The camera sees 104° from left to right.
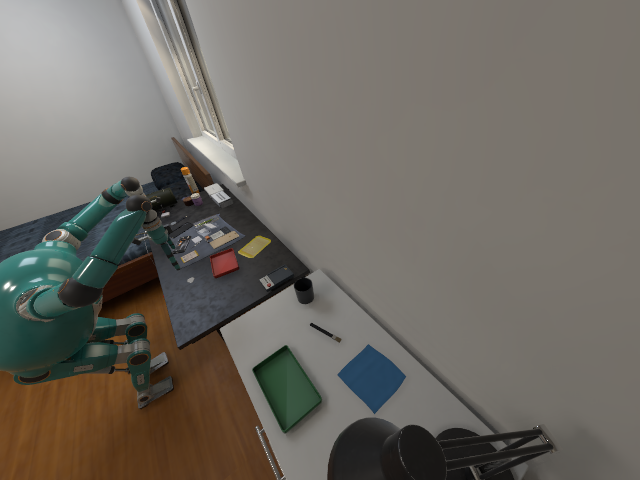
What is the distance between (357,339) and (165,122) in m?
3.279

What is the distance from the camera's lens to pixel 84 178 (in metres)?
2.701

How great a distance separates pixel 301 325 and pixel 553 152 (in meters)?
0.786

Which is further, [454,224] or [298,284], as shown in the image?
[298,284]

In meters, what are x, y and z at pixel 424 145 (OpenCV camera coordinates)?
(0.182, -0.165, 0.434)

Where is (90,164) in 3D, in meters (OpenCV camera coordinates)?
(-2.464, -0.811, 2.677)

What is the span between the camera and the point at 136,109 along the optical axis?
2684 millimetres

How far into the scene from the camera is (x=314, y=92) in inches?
24.13

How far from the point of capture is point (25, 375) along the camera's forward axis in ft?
3.392

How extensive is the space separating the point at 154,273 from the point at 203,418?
1.243 meters

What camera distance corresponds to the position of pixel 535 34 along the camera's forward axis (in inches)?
10.58

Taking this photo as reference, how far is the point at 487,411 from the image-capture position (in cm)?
61.7

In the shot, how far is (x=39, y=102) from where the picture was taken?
2277 mm

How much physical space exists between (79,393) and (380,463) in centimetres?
223.8

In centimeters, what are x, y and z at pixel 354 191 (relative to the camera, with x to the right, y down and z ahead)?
(9.1, -12.8, 66.0)

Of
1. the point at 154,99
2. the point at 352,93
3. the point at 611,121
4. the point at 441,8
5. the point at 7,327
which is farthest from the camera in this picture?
the point at 154,99

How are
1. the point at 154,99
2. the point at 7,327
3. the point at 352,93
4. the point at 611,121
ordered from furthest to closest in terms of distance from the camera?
the point at 154,99 → the point at 7,327 → the point at 352,93 → the point at 611,121

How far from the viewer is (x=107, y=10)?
7.400 feet

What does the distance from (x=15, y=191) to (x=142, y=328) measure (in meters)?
2.400

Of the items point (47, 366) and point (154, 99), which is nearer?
point (47, 366)

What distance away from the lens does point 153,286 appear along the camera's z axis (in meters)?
2.295

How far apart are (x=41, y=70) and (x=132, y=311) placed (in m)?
2.276

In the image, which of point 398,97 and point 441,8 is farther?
point 398,97
